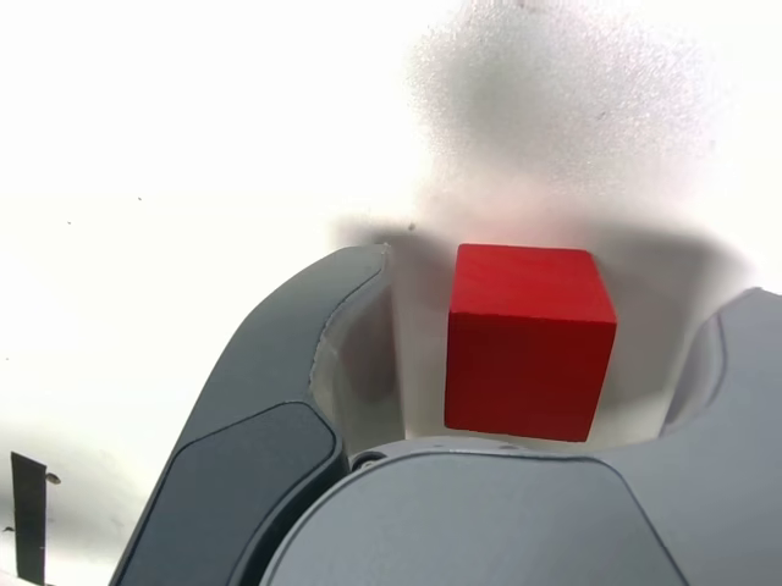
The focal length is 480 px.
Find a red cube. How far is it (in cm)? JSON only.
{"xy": [530, 316], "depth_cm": 11.2}
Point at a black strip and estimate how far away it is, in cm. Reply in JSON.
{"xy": [28, 473], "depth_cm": 26.3}
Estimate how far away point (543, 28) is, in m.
0.118
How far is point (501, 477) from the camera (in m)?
0.058
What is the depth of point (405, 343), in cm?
17.3
